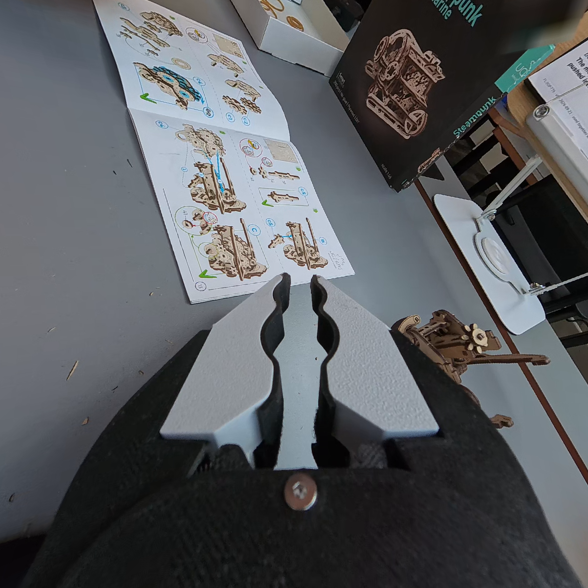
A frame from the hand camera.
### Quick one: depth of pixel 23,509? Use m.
Looks like 0.100m.

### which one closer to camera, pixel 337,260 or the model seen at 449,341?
That's the model seen at 449,341.

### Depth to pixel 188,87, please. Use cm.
About 23.3cm from the camera.

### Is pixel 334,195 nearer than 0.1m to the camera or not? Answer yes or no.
no

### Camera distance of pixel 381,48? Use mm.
Approximately 324mm.

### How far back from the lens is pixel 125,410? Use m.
It's roughly 0.070m from the lens.

